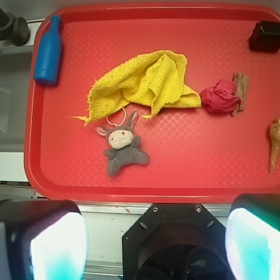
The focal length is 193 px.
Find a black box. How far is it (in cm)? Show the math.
Location: (270, 36)
Endpoints: (268, 52), (271, 22)
Size in pixels = √((271 - 268)² + (52 - 22)²) = 30 px
Physical size ≈ 4.4 cm
Depth = focal length × physical size / size in pixels = 193 × 4.4 / 30 = 28.3 cm
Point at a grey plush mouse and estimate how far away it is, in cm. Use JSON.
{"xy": [122, 146], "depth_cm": 27.0}
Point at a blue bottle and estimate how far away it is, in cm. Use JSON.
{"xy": [49, 49], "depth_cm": 28.2}
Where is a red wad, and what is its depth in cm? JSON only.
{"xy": [220, 97], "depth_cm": 26.3}
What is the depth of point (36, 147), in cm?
29.0
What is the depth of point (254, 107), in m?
0.283
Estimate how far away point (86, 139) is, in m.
0.293
